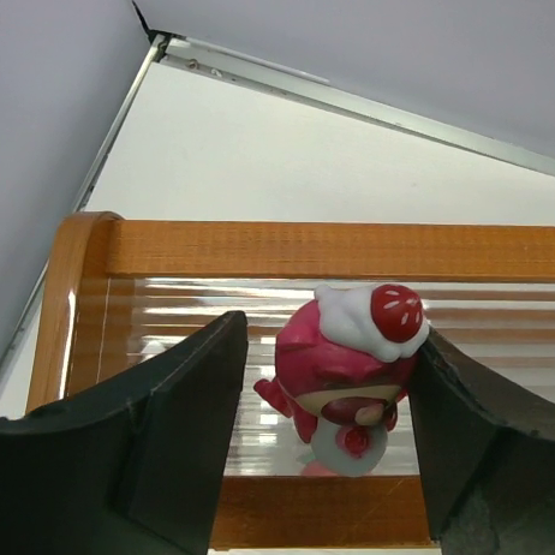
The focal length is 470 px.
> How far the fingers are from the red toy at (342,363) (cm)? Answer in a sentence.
The distance separating the red toy at (342,363) from the fingertips is 4 cm.
